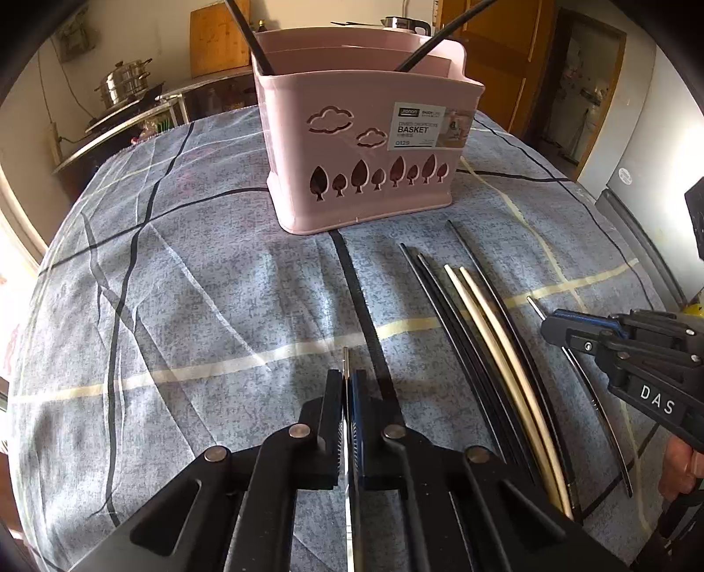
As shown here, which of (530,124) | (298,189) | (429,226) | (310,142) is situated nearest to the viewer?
(310,142)

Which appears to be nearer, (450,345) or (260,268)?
(450,345)

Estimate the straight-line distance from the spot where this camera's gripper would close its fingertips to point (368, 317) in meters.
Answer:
0.035

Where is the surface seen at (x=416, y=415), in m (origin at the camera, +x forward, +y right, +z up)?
(0.119, 0.032, -0.051)

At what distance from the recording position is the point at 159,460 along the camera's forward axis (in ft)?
0.316

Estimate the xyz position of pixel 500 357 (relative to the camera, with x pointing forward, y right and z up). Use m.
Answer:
(0.133, 0.085, -0.028)

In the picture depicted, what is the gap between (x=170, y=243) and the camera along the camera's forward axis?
0.172 m

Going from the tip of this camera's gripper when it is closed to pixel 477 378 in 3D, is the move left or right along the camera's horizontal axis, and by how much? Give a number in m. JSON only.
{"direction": "right", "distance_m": 0.068}

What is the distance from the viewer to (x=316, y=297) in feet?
0.498

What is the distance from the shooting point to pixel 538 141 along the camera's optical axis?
2.122 m

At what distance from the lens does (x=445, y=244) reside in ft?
0.585

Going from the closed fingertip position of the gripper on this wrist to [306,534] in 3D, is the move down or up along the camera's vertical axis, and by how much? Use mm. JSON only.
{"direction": "down", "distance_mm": 65}

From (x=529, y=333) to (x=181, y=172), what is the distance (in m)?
0.353

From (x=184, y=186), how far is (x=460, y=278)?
0.859ft

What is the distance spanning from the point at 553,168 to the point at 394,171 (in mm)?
332

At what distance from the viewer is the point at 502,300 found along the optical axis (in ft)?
0.508

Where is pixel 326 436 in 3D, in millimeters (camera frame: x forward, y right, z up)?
(79, -7, -41)

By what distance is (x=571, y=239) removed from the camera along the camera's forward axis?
19.5 cm

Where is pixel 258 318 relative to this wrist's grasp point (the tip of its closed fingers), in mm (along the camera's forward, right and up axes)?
(12, -49, 29)

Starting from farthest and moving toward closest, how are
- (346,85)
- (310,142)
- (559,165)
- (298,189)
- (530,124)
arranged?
1. (559,165)
2. (530,124)
3. (298,189)
4. (310,142)
5. (346,85)

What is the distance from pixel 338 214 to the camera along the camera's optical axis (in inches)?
7.17

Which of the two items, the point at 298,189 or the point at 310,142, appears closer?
the point at 310,142

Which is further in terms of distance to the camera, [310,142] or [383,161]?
[383,161]

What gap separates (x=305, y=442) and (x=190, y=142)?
411 millimetres

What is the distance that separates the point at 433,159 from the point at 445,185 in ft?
0.108

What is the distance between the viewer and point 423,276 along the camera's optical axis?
0.162m

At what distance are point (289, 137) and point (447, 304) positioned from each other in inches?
5.18
